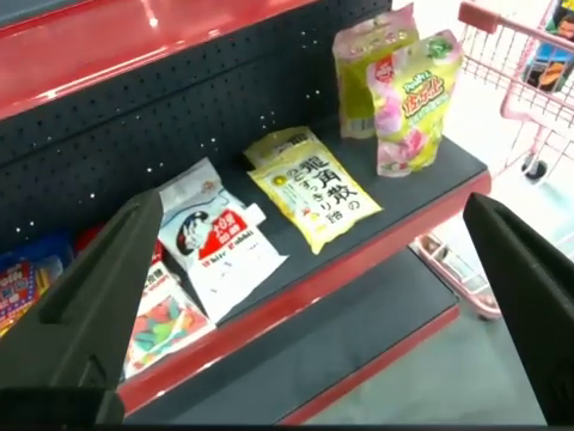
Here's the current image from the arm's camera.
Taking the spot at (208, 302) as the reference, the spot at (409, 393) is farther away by 0.374 metres.
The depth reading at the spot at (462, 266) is 1.091 metres.
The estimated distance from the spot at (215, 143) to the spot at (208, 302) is 0.292 metres.
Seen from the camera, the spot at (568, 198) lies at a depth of 1.162 metres.
